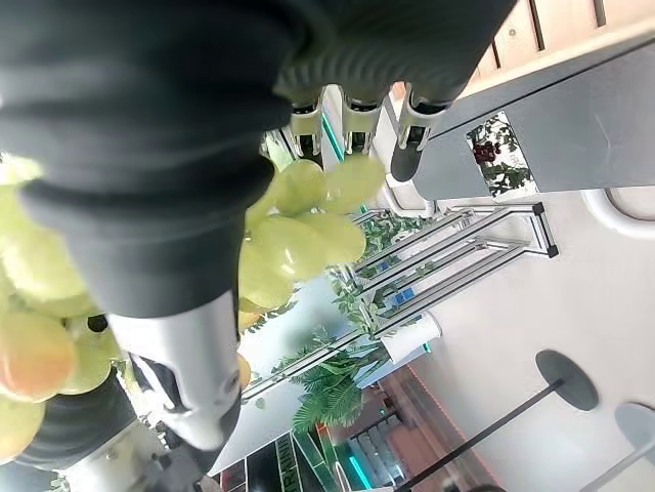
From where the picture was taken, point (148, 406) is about 7.6 centimetres away.
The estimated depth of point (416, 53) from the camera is 7.5 centimetres.
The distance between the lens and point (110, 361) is 12.9 centimetres.
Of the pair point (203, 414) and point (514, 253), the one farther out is point (514, 253).
